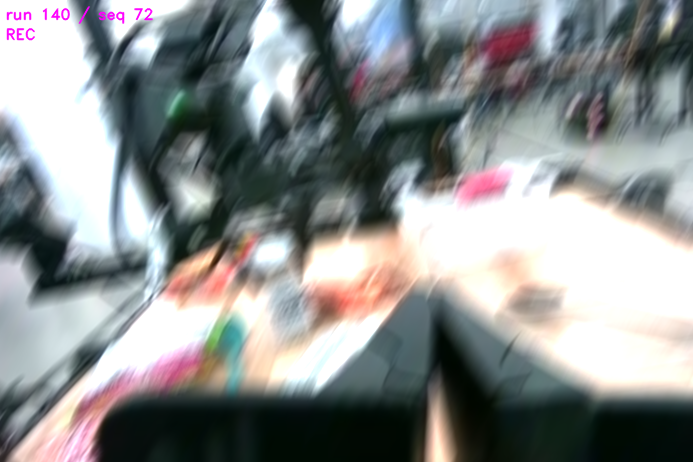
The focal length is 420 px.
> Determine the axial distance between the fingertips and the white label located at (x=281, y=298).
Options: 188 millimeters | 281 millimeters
281 millimeters
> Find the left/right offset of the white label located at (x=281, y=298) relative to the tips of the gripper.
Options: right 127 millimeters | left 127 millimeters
left 127 millimeters
